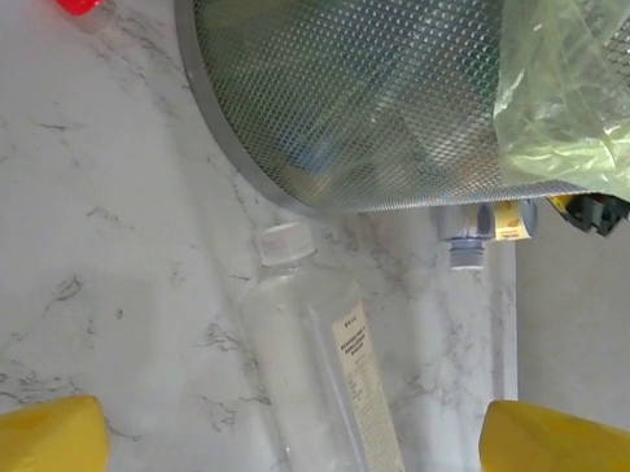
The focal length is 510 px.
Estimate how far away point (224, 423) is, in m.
0.282
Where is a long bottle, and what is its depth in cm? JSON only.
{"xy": [303, 313], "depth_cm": 27.5}
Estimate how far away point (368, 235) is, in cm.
41.5
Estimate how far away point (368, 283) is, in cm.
41.0
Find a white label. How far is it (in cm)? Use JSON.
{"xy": [358, 359], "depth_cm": 28.5}
